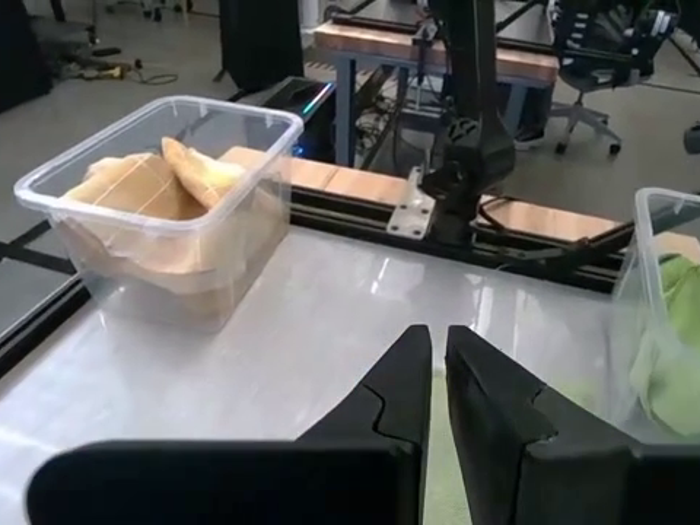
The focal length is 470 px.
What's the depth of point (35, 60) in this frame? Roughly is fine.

It's roughly 3.2 m from the lens.

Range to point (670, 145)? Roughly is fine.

About 3.0 m from the camera.

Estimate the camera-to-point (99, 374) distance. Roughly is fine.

0.5 m.

